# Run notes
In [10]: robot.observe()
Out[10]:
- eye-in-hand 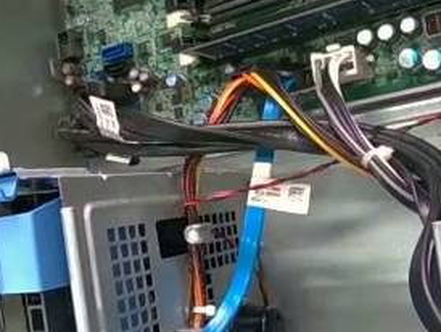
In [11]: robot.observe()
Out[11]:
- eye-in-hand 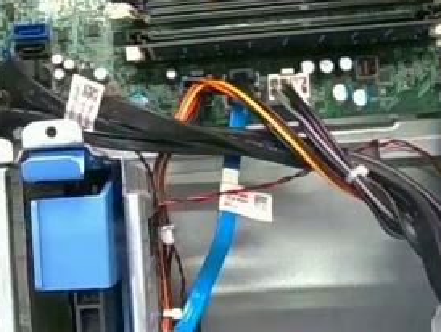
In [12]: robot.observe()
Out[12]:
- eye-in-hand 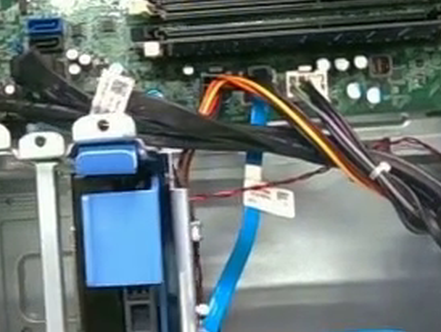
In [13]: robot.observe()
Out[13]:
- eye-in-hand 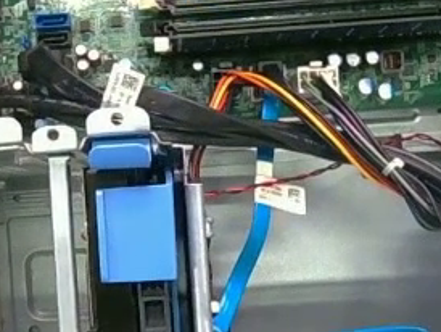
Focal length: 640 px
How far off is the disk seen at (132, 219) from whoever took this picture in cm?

17.4

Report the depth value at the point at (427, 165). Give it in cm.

27.1

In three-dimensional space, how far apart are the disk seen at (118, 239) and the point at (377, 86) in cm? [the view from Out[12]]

19.4

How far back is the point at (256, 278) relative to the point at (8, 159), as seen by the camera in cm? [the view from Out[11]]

16.0

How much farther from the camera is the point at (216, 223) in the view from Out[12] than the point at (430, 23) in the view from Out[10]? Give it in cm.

6.1

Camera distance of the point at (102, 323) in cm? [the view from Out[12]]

17.9

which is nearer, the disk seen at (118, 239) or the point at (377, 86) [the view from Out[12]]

disk seen at (118, 239)

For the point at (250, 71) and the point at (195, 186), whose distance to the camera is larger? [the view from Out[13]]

point at (250, 71)

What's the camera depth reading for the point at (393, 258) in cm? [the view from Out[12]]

34.4

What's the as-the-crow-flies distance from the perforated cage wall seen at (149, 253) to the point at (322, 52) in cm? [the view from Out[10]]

12.2

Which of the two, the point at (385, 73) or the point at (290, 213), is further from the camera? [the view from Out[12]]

point at (385, 73)

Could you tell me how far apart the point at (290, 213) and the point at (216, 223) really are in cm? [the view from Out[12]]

6.6

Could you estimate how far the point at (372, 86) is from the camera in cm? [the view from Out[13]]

32.4

